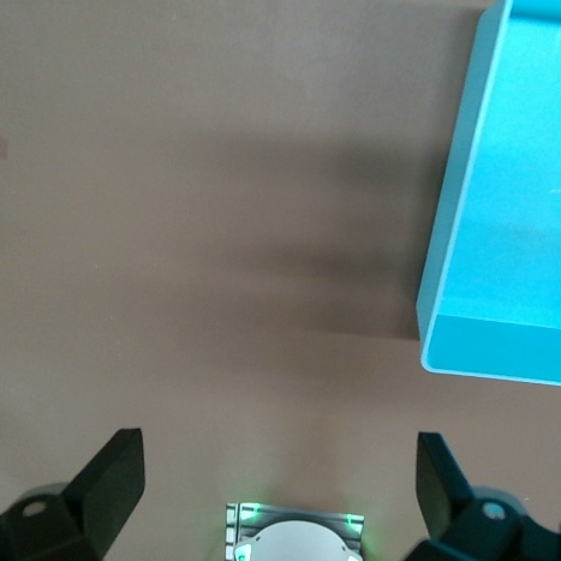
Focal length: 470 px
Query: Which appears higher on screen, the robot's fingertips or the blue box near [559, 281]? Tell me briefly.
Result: The blue box near [559, 281] is higher in the photo.
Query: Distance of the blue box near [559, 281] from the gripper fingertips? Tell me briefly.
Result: The gap is 435 mm.
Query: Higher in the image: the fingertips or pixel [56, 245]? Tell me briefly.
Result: Pixel [56, 245] is higher in the image.
